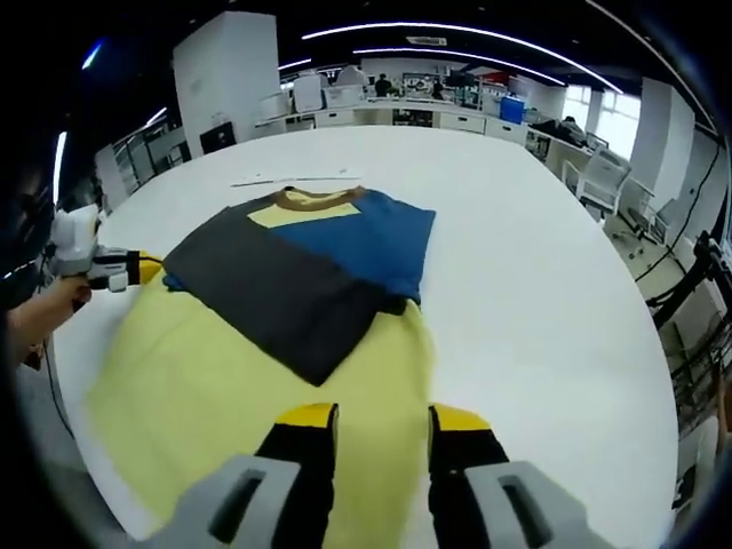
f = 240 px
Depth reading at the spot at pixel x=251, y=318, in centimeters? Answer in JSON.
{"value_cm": 18.0}
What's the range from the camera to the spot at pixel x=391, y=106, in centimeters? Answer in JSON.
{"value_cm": 171.9}
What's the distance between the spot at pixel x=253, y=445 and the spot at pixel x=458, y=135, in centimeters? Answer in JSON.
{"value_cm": 92.0}
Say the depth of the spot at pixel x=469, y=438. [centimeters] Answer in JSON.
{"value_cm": 7.4}
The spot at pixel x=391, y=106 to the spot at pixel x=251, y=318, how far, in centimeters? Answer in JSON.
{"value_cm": 232.8}
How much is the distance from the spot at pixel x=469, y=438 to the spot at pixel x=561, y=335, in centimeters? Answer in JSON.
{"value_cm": 14.7}
